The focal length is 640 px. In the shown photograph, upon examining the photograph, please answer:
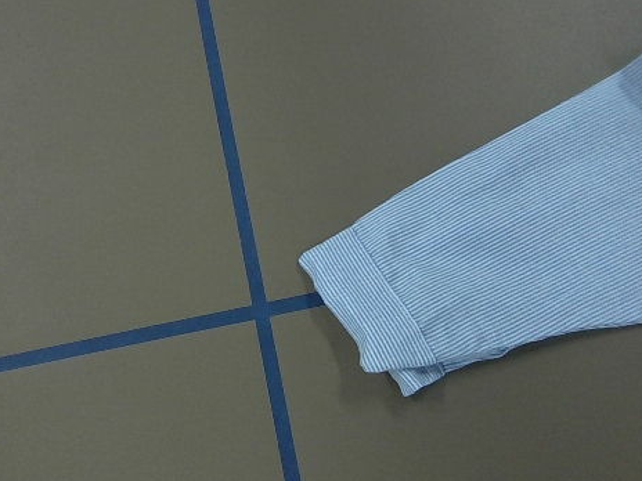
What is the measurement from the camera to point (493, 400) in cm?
41.6

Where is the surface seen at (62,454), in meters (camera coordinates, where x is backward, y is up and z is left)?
(-0.410, -0.140, 0.169)

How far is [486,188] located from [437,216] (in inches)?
1.51

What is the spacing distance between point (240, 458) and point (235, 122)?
232mm

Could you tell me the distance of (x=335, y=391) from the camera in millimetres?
418

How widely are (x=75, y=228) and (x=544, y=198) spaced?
1.064 feet

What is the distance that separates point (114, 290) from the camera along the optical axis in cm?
43.5

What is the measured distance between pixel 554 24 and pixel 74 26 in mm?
357

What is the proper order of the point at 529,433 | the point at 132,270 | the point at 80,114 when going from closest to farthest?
the point at 529,433, the point at 132,270, the point at 80,114

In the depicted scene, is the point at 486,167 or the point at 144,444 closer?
the point at 144,444

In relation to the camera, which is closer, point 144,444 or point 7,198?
point 144,444

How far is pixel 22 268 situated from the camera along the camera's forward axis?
0.440 meters

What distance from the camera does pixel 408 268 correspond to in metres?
0.432

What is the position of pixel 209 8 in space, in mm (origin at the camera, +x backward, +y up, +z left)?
(-486, 176, 85)

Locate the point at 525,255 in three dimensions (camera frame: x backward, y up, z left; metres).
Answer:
(-0.436, -0.010, -0.134)

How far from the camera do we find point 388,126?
461 millimetres

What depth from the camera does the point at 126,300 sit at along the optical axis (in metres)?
0.433

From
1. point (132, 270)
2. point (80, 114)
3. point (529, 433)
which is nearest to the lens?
point (529, 433)

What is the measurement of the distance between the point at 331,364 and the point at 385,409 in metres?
0.044

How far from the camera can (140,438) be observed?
41.2 cm

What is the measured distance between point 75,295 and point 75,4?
22.9 cm

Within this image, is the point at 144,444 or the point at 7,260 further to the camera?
the point at 7,260

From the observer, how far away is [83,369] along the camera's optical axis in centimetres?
42.2
